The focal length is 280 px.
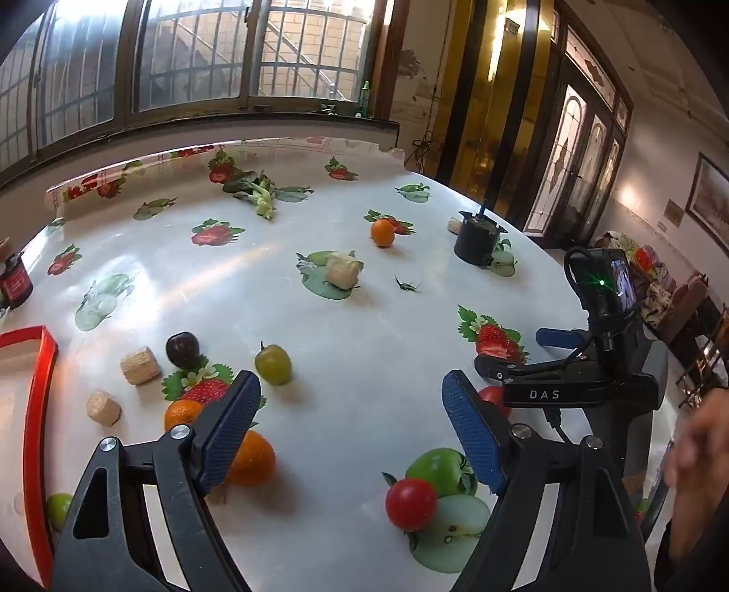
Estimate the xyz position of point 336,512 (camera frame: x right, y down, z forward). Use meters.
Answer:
(-0.008, 0.123, 0.127)

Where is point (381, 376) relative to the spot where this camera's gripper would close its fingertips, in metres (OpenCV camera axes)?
(0.024, 0.024, 0.075)

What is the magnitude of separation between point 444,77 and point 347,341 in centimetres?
154.8

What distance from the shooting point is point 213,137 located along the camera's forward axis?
1000 millimetres

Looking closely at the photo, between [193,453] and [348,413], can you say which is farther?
[348,413]

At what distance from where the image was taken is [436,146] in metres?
1.344

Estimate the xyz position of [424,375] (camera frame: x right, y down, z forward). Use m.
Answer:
(0.058, 0.060, 0.208)

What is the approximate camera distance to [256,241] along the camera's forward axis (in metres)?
0.340

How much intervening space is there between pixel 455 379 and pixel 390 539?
4.23 inches

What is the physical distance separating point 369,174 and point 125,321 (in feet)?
1.836

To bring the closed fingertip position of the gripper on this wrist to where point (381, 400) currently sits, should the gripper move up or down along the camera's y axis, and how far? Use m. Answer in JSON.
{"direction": "down", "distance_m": 0.038}

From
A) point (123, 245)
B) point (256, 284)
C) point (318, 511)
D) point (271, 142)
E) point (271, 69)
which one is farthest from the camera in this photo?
point (271, 69)

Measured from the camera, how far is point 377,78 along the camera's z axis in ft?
3.467

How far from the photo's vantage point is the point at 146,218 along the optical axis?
0.394 m

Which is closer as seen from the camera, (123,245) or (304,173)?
(123,245)

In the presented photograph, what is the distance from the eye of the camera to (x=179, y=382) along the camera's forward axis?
0.593 feet

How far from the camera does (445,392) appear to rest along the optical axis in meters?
0.112

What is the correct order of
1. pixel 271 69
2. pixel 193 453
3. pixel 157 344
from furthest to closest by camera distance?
1. pixel 271 69
2. pixel 157 344
3. pixel 193 453

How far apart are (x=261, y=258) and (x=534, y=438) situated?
1.010 feet

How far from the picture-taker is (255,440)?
0.136 m

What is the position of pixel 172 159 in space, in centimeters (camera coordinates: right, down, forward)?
(-33.7, -26.5, 40.7)

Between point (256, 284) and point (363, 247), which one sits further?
point (363, 247)

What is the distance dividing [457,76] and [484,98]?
0.202 metres

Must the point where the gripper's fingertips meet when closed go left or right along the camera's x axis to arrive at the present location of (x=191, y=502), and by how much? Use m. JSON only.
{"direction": "left", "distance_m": 0.036}

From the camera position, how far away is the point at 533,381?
5.84 inches

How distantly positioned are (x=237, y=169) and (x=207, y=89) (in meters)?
1.007

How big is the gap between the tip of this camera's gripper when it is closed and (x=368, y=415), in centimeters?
6.8
